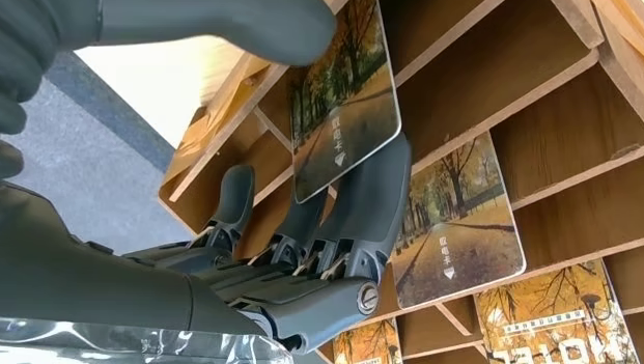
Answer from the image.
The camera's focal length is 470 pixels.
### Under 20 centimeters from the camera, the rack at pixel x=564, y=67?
yep

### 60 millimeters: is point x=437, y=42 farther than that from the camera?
yep

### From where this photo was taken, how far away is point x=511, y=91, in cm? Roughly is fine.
about 12 centimeters

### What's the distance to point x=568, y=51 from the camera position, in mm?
about 112 millimeters

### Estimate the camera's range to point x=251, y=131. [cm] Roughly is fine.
about 24 centimeters

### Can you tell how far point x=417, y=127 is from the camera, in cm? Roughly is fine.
about 15 centimeters

